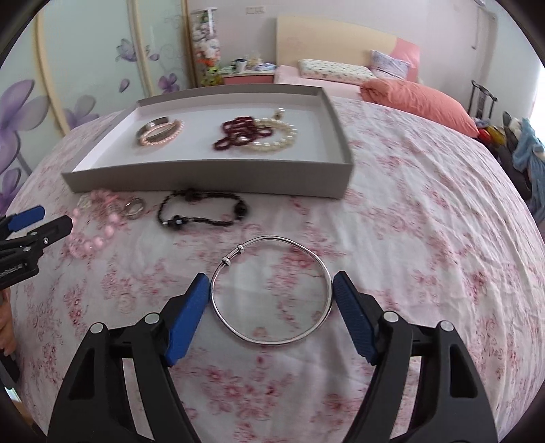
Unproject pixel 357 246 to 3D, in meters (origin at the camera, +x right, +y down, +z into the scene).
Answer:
(0.059, 0.018, 0.136)

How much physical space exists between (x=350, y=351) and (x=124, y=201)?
0.713 feet

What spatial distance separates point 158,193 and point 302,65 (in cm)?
179.2

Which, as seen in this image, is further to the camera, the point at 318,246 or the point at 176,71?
the point at 176,71

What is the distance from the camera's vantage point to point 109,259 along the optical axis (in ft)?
0.416

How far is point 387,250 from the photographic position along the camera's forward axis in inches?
5.23

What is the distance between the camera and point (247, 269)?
12.7cm

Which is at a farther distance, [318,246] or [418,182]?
[418,182]

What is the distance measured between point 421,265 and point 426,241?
0.025 meters

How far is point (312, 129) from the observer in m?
0.231

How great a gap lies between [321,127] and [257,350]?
0.238m

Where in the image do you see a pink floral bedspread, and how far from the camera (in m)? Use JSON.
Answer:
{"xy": [426, 239], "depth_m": 0.137}

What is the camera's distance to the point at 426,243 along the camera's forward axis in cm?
13.4

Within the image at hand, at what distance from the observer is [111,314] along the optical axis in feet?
0.333

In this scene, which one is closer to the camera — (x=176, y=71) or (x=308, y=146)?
(x=308, y=146)

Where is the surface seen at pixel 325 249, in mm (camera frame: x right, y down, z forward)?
(35, 19, 135)

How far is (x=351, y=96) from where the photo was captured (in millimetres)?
1140

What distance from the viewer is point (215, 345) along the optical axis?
98 millimetres

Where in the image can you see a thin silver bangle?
[271,289]
